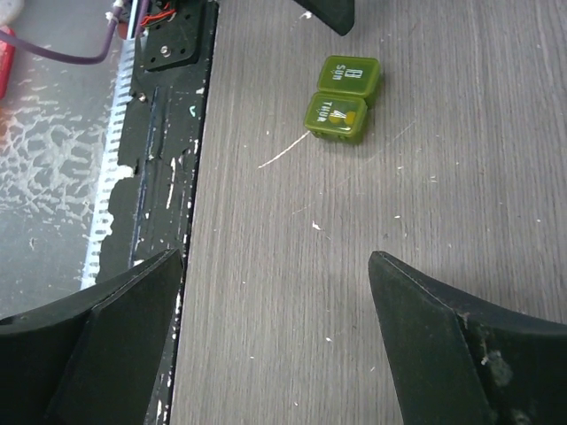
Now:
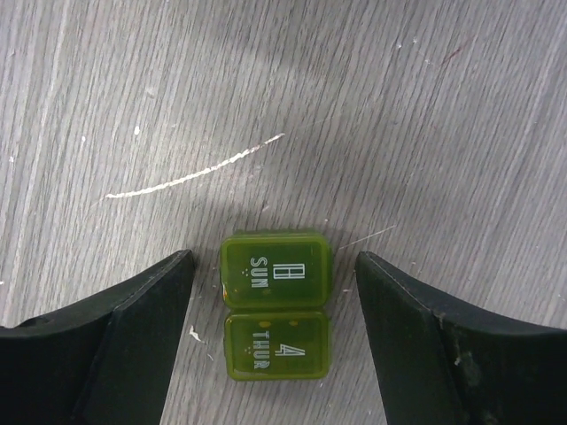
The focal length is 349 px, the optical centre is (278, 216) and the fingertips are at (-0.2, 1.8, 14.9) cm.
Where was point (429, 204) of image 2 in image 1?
[432, 100]
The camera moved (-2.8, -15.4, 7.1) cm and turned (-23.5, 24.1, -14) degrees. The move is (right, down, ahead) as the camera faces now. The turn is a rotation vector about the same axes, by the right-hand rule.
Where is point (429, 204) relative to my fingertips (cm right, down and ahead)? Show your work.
In image 1: (432, 100)
Lens distortion: small
Without the rotation = (432, 100) rotated by (23.5, -24.1, 14) degrees = (335, -37)
Parallax in y = -37 - 204 = -241 px
Pixels from centre = -37 - 216 = -253 px
Depth = (focal length * move down - pixels from centre * move ahead) / parallax = (349 * (-15.4) - (-253) * 7.1) / (-241) = (-5374.6 - (-1796.3)) / (-241) = -3578.3 / (-241) = 14.8 cm
Right of the camera = (x - centre x) * depth / focal length = (429 - 278) * 14.8 / 349 = 6.4 cm
Down from the camera = (y - centre y) * depth / focal length = (204 - 216) * 14.8 / 349 = -0.5 cm
From the fingertips = (right, down, depth) - fingertips = (6.4, -0.5, 14.8) - (-0.2, 1.8, 14.9) = (6.6, -2.3, -0.1) cm
Is that point where the fingertips would close? no
